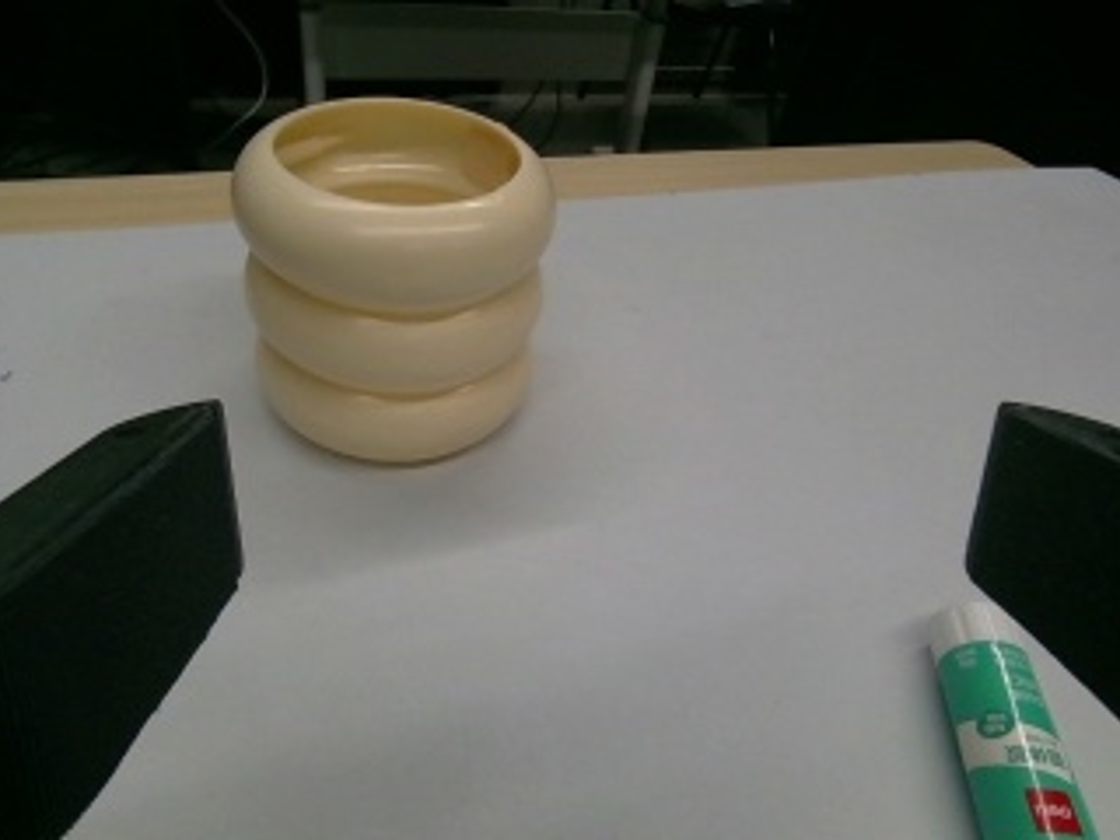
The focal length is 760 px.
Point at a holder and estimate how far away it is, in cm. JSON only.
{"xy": [393, 285], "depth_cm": 21.7}
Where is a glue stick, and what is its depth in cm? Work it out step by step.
Pixel: (1013, 736)
Opposite edges: (956, 749), (1048, 714)
Apparent span = sqrt((1048 - 956)**2 + (749 - 714)**2) = 98 px
Physical span ~ 2.7 cm
Depth = focal length * physical span / apparent span = 760 * 2.7 / 98 = 20.9 cm
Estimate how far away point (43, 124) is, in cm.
155.6
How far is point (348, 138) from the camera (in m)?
0.273
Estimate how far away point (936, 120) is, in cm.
114.9
